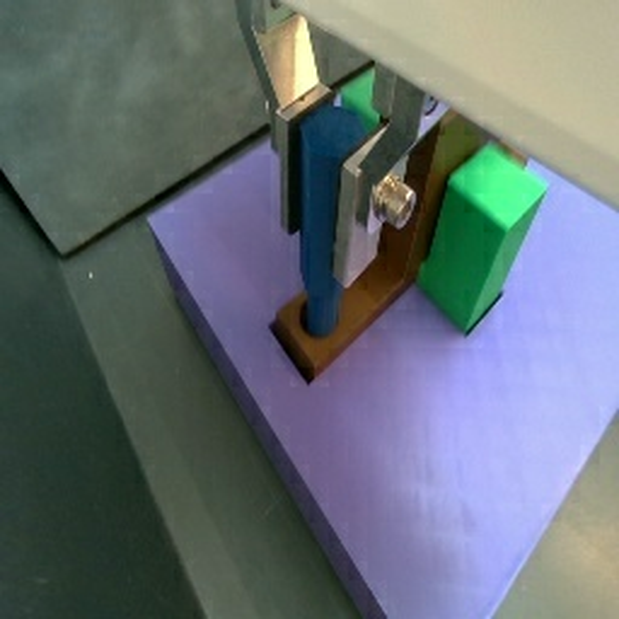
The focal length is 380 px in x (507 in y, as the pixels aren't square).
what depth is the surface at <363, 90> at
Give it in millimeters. 197 mm.
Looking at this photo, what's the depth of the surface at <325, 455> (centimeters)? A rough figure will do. 17 cm.
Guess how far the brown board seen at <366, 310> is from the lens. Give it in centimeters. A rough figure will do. 19 cm.
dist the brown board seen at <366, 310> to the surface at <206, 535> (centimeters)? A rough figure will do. 12 cm.
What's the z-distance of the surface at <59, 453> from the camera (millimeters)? 165 mm.
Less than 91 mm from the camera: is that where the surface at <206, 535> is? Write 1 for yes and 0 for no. 0
